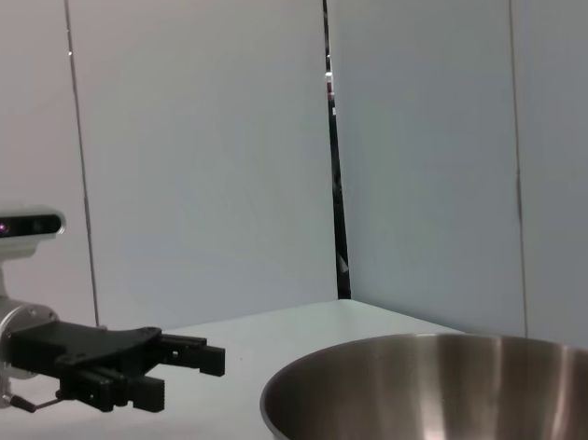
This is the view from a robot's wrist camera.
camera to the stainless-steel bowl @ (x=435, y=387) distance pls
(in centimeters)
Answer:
The camera is 41.2 cm from the stainless-steel bowl @ (x=435, y=387).
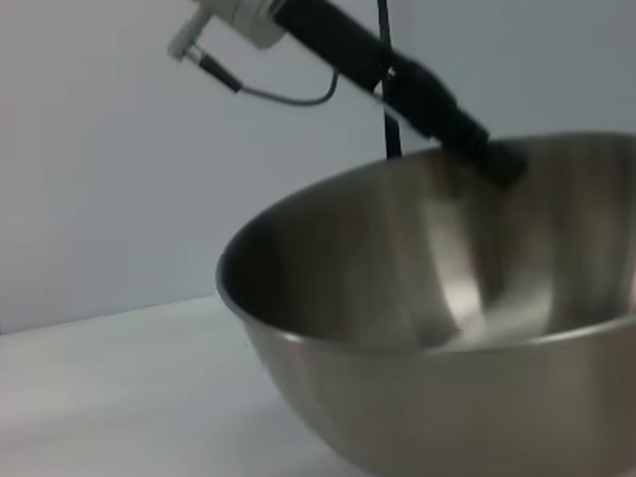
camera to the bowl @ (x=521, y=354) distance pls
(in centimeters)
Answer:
The camera is 28.6 cm from the bowl @ (x=521, y=354).
